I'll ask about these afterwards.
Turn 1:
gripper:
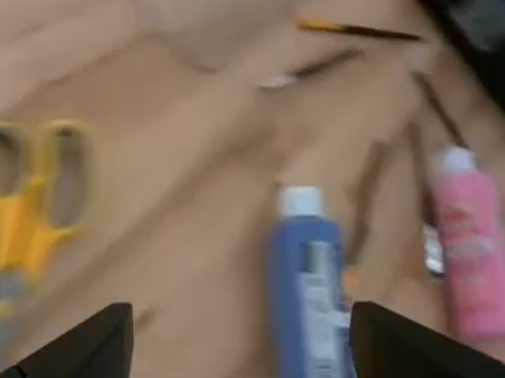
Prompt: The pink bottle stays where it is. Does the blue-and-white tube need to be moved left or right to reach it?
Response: right

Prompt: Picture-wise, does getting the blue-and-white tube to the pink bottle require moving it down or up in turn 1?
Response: up

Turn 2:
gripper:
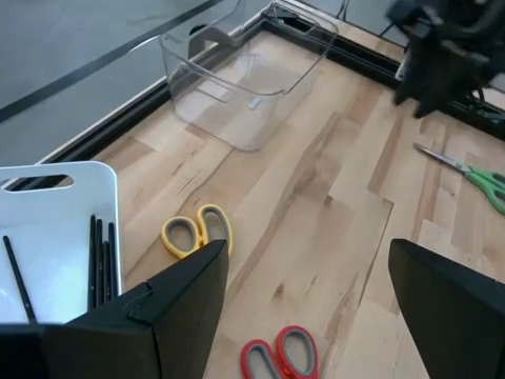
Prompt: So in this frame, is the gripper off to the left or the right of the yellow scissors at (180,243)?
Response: right

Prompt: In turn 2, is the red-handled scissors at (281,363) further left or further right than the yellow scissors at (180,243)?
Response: right

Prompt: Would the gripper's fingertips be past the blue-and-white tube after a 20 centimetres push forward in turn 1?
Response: yes

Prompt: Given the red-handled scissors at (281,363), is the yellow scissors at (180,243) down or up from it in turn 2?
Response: up

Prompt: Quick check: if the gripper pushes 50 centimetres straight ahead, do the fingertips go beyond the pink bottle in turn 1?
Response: yes

